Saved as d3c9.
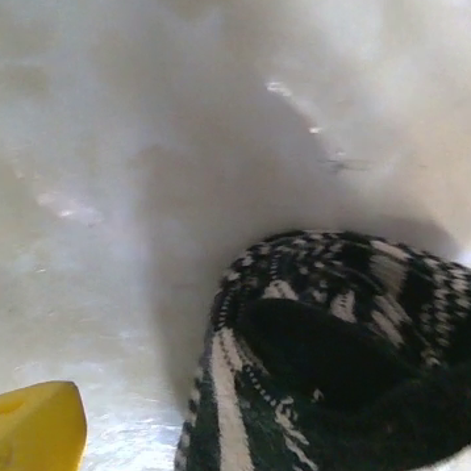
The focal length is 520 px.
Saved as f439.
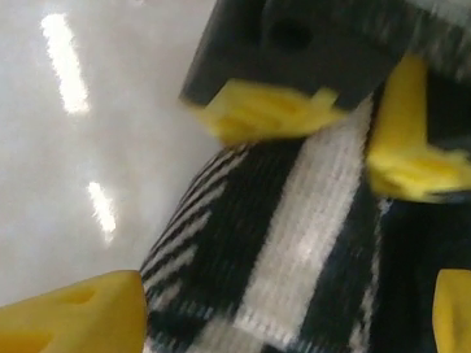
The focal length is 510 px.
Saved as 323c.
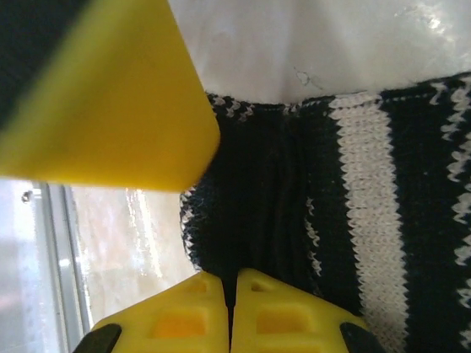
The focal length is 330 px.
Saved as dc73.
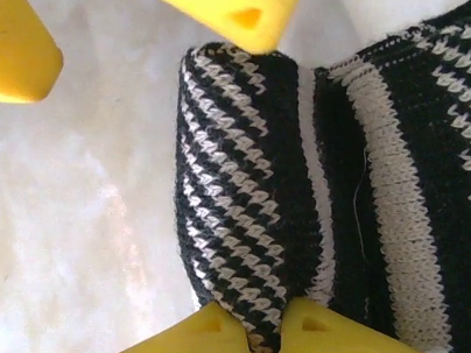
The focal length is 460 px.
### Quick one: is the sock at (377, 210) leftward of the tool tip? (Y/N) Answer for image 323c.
N

